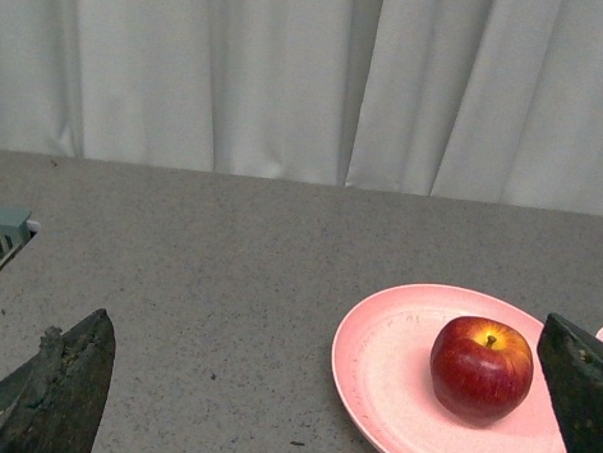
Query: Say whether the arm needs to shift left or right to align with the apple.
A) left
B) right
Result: B
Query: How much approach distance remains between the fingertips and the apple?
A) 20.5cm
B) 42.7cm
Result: A
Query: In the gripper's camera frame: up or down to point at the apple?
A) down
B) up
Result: A
